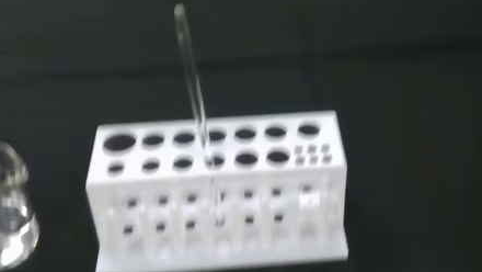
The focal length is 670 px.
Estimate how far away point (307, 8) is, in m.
0.954
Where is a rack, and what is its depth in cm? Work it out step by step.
Pixel: (215, 193)
Edge pixels: (90, 204), (345, 182)
Size in pixels = √((345 - 90)² + (204 - 182)²) = 256 px
Physical size ≈ 22.8 cm
Depth = focal length · physical size / size in pixels = 670 · 22.8 / 256 = 59.7 cm
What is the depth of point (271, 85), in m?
0.819
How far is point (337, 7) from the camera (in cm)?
95.6
